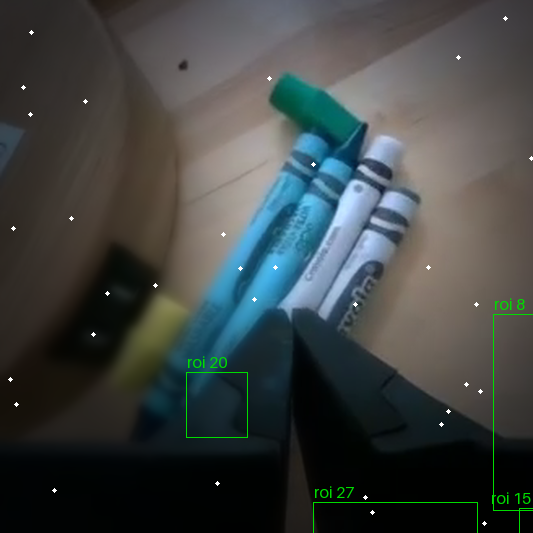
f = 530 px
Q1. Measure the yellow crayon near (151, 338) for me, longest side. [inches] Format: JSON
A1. {"estimate_in": 0.9}

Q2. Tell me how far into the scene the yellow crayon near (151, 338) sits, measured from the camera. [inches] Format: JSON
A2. {"estimate_in": 4.8}

